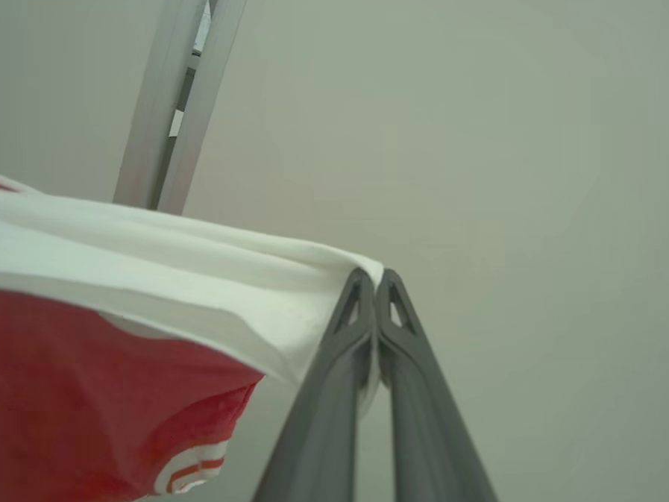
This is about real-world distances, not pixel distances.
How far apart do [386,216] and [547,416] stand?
38.3cm

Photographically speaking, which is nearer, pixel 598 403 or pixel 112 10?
pixel 112 10

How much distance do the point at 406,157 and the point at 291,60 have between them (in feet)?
0.591

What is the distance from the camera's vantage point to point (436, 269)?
482mm

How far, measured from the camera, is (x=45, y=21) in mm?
433

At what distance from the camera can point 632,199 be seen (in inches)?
18.17

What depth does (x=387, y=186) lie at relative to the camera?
1.522 ft

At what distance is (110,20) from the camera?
43.4cm

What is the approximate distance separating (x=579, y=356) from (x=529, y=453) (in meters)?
0.166

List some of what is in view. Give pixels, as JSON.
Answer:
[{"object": "garment", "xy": [108, 279]}]

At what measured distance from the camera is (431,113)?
17.61 inches

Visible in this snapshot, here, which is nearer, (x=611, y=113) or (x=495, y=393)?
(x=611, y=113)

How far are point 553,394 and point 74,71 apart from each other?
0.757 m

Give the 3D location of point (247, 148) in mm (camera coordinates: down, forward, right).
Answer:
(-125, 457, -105)

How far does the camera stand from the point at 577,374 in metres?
0.508

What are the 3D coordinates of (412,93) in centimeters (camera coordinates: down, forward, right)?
(-19.3, 44.4, 9.6)

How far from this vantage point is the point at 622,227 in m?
0.469
